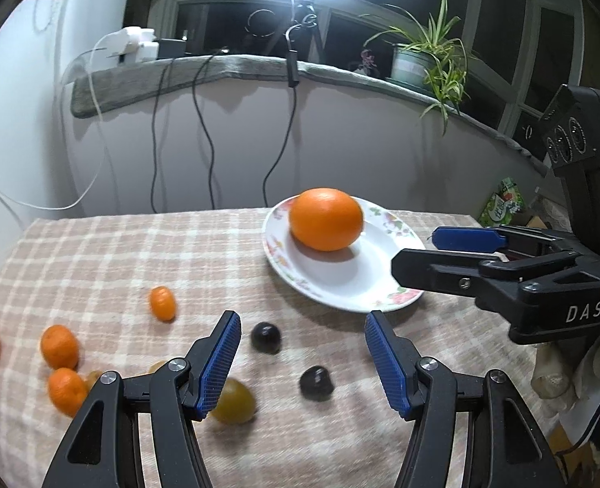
**Question:** Depth of the spot at (438, 125) from the viewer?
**Answer:** 477 mm.

**Question:** Using depth, how far is the spot at (435, 117) from the spot at (297, 329)?
**Answer:** 544 mm.

**Question:** Farther one, the spot at (407, 205) or the spot at (297, 329)?
**Answer:** The spot at (407, 205).

**Question:** Could you estimate how far the spot at (314, 210) is from the camera?
**Answer:** 234 mm.

